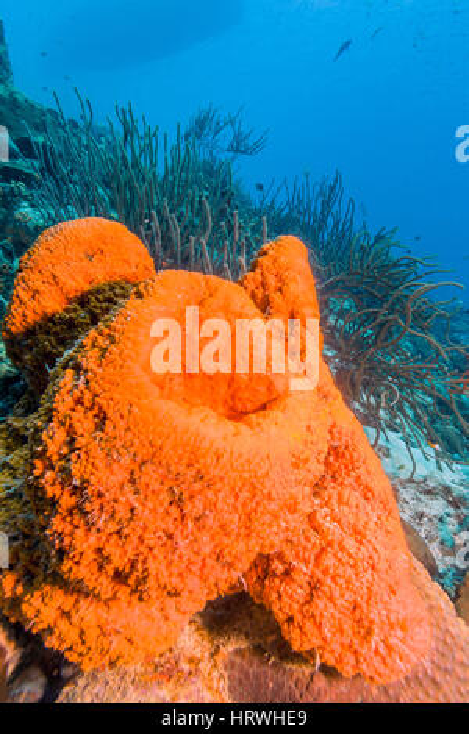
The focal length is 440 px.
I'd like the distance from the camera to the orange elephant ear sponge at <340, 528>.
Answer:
25.0 inches
